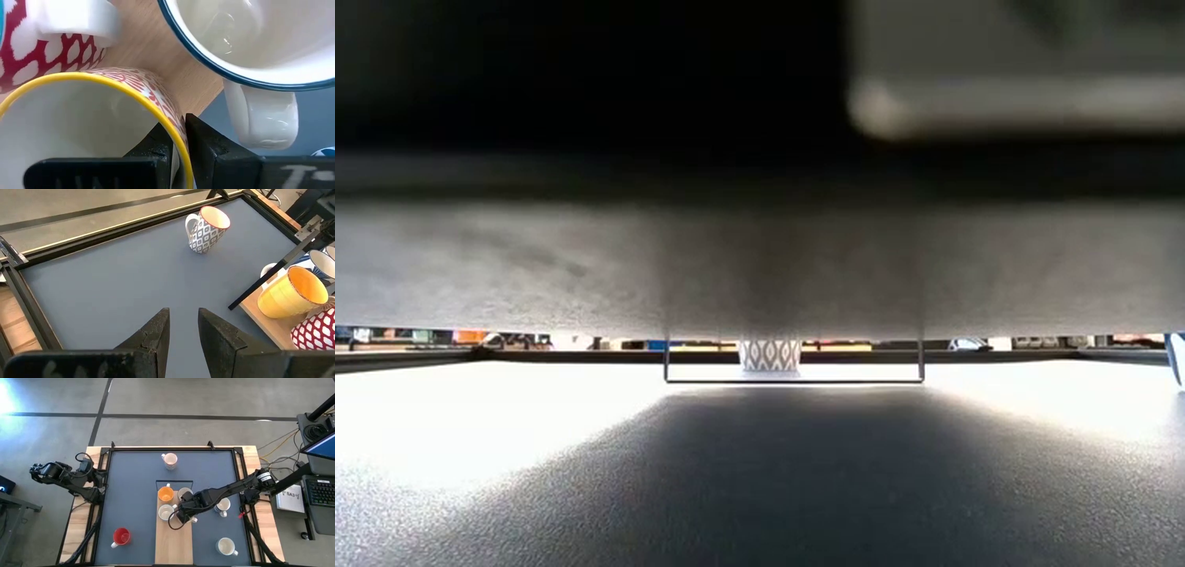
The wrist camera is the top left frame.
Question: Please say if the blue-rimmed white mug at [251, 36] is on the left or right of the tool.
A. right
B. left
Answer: A. right

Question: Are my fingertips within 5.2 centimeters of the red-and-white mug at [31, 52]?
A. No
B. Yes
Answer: A. No

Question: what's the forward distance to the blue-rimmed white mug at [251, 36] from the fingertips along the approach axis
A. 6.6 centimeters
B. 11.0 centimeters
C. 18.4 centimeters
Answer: A. 6.6 centimeters

